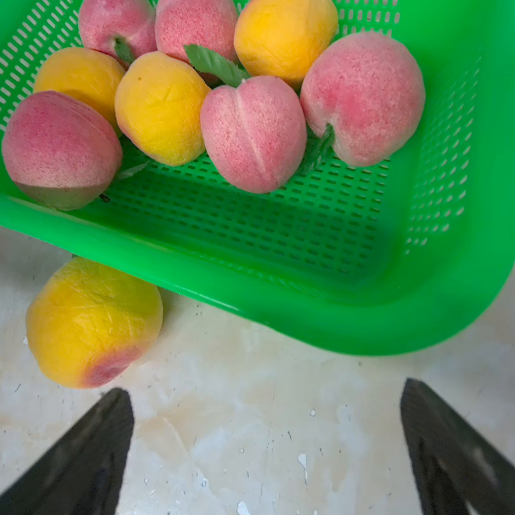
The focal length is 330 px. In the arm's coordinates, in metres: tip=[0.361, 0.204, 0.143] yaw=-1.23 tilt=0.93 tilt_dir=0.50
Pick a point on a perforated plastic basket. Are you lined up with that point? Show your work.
Perforated plastic basket: at (313, 319)
Going straight down, the gripper lands at: (310, 397)
Gap right in the picture ≈ 0.012 m
Gap up in the picture ≈ 0.029 m
Picture right, in the arm's axes = (cos(yaw), sin(yaw)) = (cos(-1.23), sin(-1.23)) = (0.334, -0.942)
Picture up, in the arm's axes = (-sin(yaw), cos(yaw)) = (0.942, 0.334)
Move = gap right * picture right + gap up * picture up = 0.012 * (0.334, -0.942) + 0.029 * (0.942, 0.334) = (0.031, -0.002) m
Target = tip + move = (0.361, 0.204) + (0.031, -0.002) = (0.392, 0.202) m
Distance to move = sqrt(0.031^2 + (-0.002)^2) = 0.031 m
Lined up (within 0.02 m)? 0.031 >= 0.02, so no
